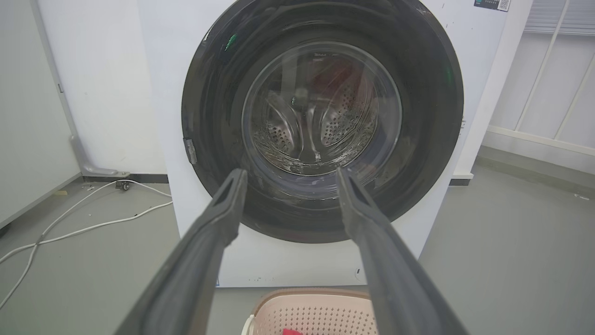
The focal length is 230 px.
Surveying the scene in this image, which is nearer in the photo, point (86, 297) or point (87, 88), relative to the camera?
point (86, 297)

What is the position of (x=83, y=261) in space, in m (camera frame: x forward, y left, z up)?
(0.711, 0.681, -0.328)

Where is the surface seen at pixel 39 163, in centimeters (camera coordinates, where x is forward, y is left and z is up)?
(86.1, 101.1, -1.2)

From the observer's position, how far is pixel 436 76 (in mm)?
370

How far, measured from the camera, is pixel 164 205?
99.0cm

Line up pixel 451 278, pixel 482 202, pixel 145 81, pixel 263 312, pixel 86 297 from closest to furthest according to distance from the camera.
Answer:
pixel 263 312 → pixel 86 297 → pixel 451 278 → pixel 145 81 → pixel 482 202

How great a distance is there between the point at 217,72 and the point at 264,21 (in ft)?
0.35

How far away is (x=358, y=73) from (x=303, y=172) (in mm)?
241

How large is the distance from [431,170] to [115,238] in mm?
1017

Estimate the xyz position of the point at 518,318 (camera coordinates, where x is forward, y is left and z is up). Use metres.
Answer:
(0.592, -0.624, -0.441)

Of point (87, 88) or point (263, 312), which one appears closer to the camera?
point (263, 312)

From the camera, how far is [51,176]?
36.11 inches

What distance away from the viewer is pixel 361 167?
0.51 metres

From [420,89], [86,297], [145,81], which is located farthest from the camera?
[145,81]

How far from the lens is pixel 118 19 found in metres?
0.83

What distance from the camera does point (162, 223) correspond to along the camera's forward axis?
2.927 ft

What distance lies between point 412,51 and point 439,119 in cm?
13.0

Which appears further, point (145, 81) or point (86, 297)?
point (145, 81)

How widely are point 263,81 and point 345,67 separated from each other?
150 millimetres

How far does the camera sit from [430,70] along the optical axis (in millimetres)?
369

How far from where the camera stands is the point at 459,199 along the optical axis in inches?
43.84

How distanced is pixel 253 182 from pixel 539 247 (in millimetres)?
1125

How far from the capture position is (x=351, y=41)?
1.213 feet
